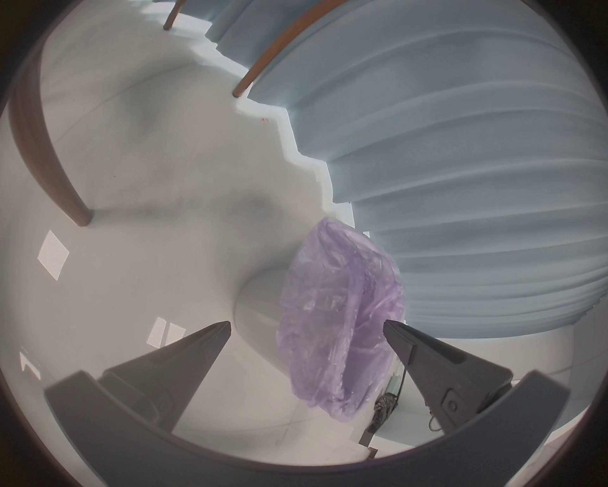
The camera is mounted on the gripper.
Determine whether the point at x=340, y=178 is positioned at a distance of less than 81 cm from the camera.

Yep

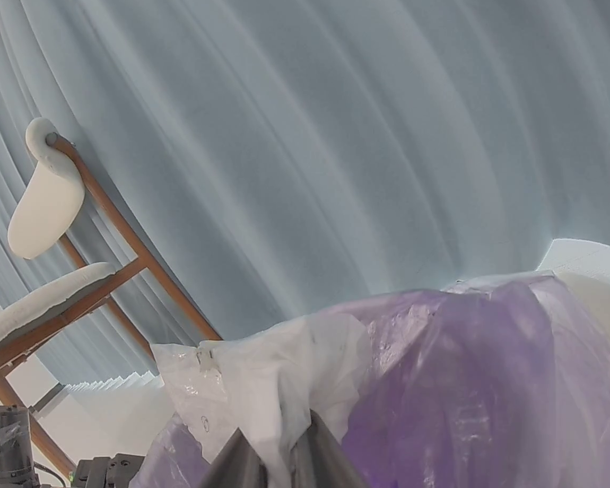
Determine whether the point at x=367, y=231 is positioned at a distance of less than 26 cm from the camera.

Nope

